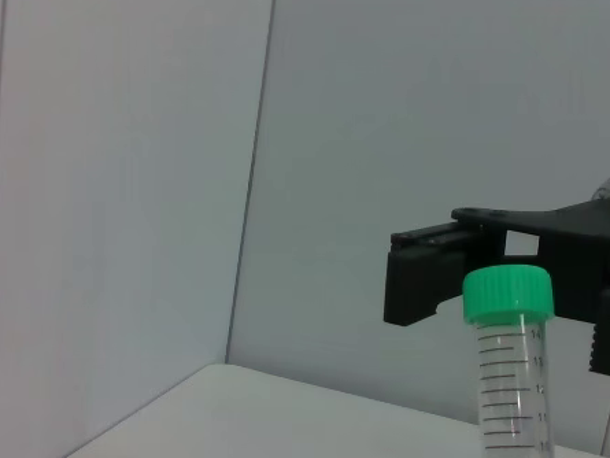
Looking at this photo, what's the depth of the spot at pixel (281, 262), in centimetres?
86.3 centimetres
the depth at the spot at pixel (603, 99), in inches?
29.6 inches
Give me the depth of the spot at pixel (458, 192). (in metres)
0.800 metres
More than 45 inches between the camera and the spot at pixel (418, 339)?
no
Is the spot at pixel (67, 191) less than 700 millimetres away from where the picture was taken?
yes
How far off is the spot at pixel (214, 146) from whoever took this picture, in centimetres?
75.6 centimetres
